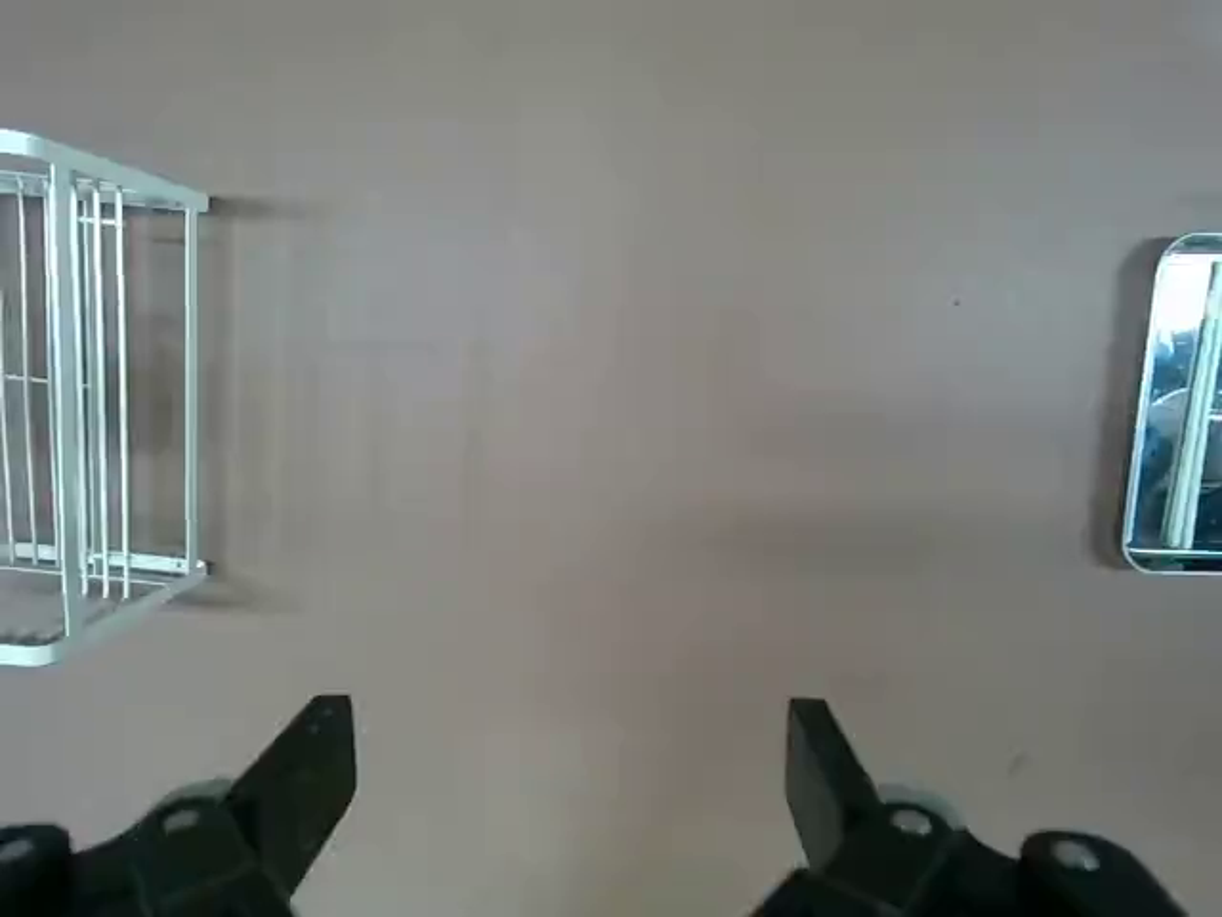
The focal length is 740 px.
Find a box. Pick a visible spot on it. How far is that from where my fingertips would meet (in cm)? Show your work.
Where the fingertips would meet: at (575, 709), depth ≈ 15.6 cm
Box: at (1175, 402), depth ≈ 57.8 cm
Ahead = object depth - fingertip depth = 57.8 - 15.6 = 42.2 cm
Right of the fingertips ≈ 45.0 cm
Down from the fingertips ≈ -10.3 cm
Total distance = √(ahead² + right² + down²) = √(42.2² + 45.0² + (-10.3)²) = 62.5 cm
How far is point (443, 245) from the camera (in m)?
0.581
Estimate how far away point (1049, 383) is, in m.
0.584
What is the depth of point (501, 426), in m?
0.602
